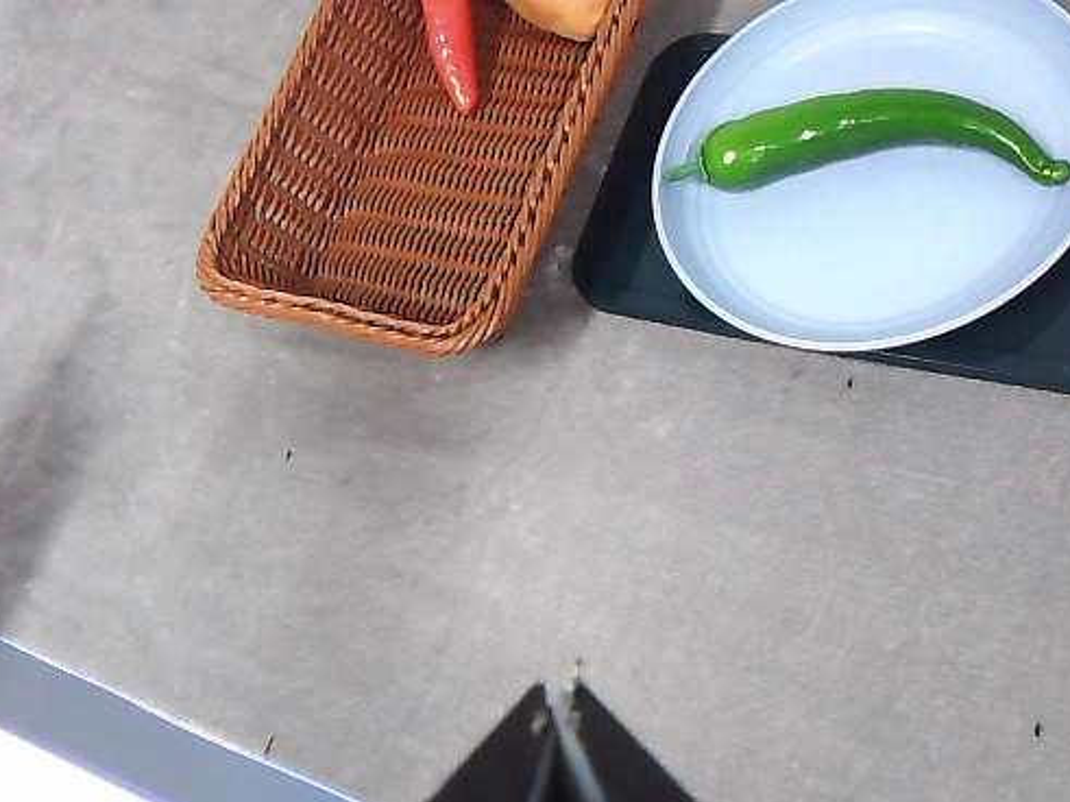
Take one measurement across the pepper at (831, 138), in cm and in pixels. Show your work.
Physical size ≈ 14.1 cm
Edge pixels: (704, 140), (1029, 135)
Apparent size = √((1029 − 704)² + (140 − 135)²) = 325 px
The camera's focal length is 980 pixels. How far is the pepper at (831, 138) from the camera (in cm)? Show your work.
Distance from the camera = focal length × physical size / apparent size = 980 × 14.1 / 325 = 42.5 cm
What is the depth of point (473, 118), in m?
0.558
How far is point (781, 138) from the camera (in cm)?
46.0
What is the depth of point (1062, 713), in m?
0.375
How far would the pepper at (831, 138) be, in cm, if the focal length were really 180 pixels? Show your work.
Distance from the camera = focal length × physical size / apparent size = 180 × 14.1 / 325 = 7.8 cm
